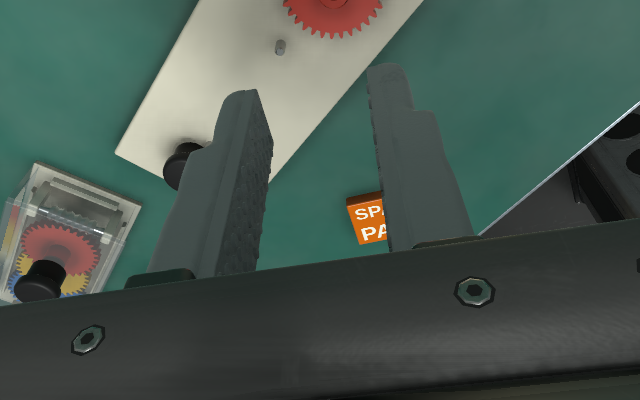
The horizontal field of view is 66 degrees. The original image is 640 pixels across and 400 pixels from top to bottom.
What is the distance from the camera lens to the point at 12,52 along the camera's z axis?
229 mm

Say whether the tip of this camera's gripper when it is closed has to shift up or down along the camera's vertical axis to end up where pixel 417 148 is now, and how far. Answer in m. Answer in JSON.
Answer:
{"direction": "down", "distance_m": 0.017}

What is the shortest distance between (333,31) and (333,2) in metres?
0.017

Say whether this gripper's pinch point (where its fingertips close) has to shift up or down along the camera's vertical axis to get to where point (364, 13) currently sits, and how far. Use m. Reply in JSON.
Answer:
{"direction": "up", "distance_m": 0.046}

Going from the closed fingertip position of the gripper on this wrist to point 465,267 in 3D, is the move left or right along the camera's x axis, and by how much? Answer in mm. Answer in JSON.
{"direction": "right", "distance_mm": 19}

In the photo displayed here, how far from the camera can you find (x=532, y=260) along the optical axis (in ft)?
0.201

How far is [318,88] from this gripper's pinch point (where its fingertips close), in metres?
0.084

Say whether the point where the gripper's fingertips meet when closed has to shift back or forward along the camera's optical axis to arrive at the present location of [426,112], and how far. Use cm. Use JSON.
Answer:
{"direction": "back", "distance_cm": 3.5}

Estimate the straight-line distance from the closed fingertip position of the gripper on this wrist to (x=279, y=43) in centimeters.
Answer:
7.5

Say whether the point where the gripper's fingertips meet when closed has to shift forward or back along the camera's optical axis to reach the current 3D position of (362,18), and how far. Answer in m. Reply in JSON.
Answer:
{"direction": "forward", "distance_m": 0.048}

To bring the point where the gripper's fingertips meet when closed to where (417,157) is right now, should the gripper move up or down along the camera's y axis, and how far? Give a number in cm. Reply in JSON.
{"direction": "down", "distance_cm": 1.9}

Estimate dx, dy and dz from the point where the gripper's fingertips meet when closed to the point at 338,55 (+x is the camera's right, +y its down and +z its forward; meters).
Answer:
(0.009, -0.036, 0.070)

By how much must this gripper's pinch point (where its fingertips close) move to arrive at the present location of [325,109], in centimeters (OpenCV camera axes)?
(0.3, -1.5, 8.8)

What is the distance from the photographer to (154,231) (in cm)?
30.2

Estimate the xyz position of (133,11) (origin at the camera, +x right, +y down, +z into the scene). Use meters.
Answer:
(-0.081, -0.082, 0.216)

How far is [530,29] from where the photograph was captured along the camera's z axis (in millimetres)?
220

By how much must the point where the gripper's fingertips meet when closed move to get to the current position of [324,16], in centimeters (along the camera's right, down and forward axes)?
(0.3, -4.5, 4.8)

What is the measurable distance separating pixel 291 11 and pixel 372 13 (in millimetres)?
32

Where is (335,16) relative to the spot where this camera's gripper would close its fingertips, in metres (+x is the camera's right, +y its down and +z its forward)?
(0.007, -0.045, 0.048)

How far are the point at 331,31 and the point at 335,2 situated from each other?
0.056ft
